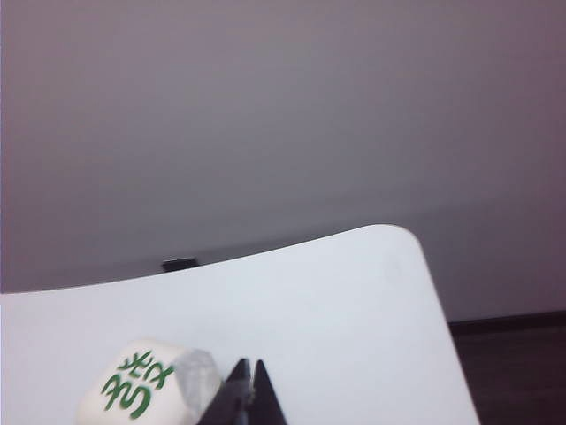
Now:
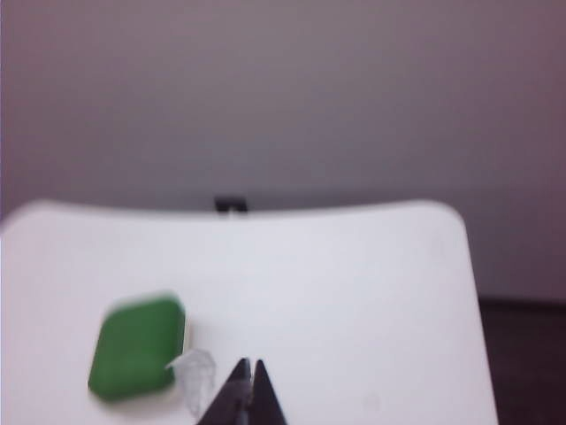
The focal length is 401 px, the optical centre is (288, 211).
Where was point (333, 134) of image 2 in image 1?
[274, 173]
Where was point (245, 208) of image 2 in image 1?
[196, 265]
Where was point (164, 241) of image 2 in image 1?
[83, 313]
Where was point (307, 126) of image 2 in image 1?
[246, 169]
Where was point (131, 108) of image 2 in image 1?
[56, 176]
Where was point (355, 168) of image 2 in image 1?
[303, 206]
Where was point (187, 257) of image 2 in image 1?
[110, 327]
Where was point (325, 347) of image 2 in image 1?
hidden
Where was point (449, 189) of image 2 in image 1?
[402, 214]
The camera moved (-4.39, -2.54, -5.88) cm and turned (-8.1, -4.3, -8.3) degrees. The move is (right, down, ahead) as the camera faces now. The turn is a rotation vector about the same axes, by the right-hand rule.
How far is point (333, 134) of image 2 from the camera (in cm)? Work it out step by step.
In image 1: (274, 173)
Lens distortion: small
Corrected for the turn = (274, 173) rotated by (8.1, 4.3, 8.3) degrees = (314, 115)
Disparity in x = 314 - 333 = -19 px
Pixels from centre = 314 - 288 = 26 px
Depth = (focal length * move right - pixels from centre * move ahead) / disparity = (401 * (-4.39) - 26 * (-5.88)) / (-19) = (-1760.39 - (-152.88)) / (-19) = -1607.51 / (-19) = 84.6 cm
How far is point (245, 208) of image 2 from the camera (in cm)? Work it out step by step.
In image 1: (196, 265)
Lens distortion: small
Corrected for the turn = (196, 265) rotated by (8.1, 4.3, 8.3) degrees = (225, 196)
Disparity in x = 225 - 245 = -20 px
Pixels from centre = 225 - 288 = -63 px
Depth = (focal length * move right - pixels from centre * move ahead) / disparity = (401 * (-4.39) - (-63) * (-5.88)) / (-20) = (-1760.39 - 370.44) / (-20) = -2130.83 / (-20) = 106.5 cm
